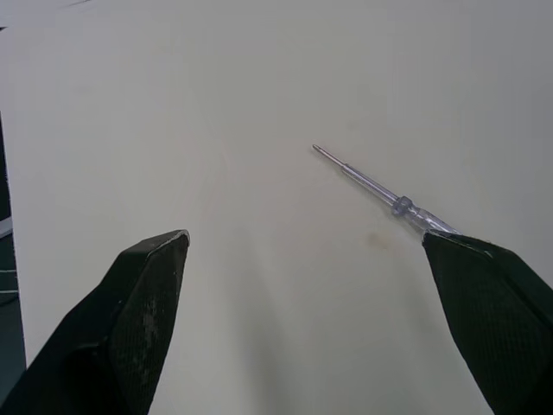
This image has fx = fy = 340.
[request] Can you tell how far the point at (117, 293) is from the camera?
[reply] approx. 2.4 inches
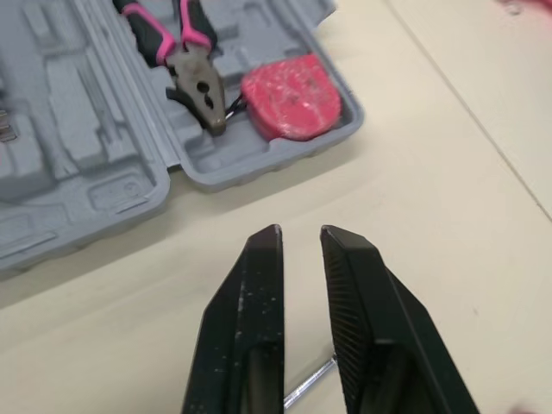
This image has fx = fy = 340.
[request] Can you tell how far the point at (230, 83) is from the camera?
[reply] approx. 8.4 inches
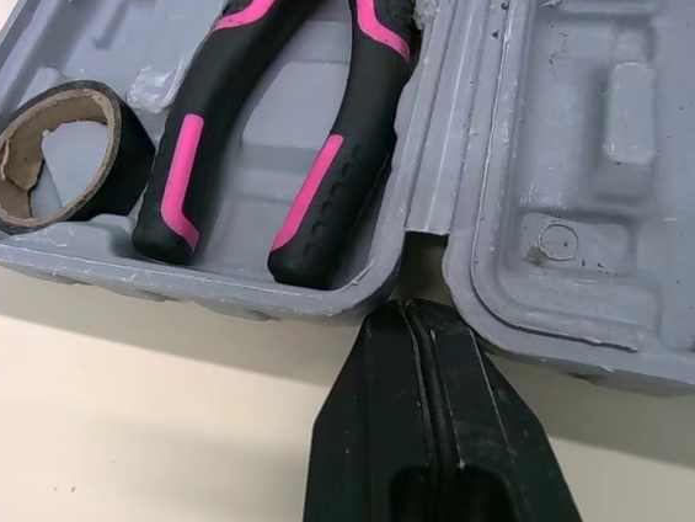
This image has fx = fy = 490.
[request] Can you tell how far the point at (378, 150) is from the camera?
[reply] approx. 3.9 inches
